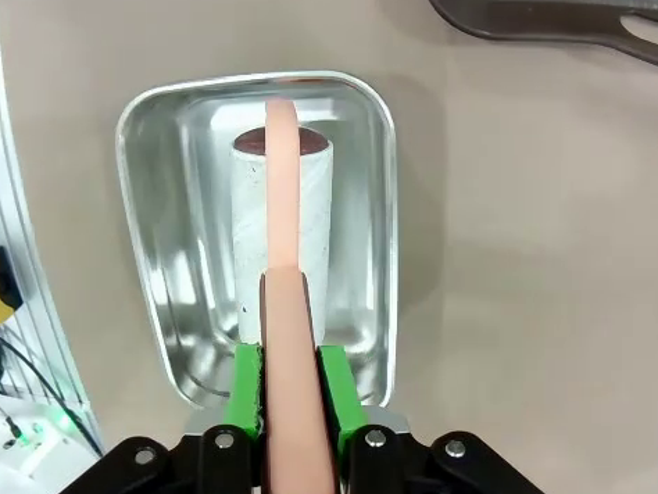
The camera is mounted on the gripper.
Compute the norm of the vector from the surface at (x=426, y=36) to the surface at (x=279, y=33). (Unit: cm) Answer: 7.5 centimetres.
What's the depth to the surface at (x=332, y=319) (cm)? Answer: 30.4 centimetres.
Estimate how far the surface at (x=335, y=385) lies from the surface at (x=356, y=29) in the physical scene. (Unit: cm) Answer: 18.3 centimetres.
